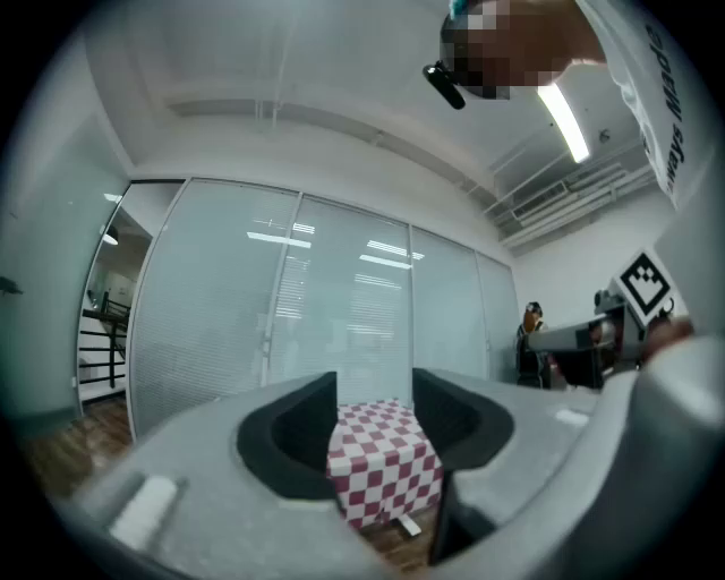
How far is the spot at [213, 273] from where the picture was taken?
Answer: about 102.1 cm
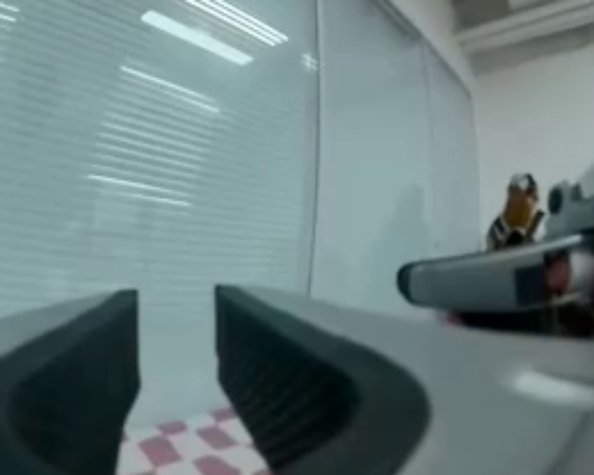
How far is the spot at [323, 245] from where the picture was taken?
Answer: about 125.1 cm
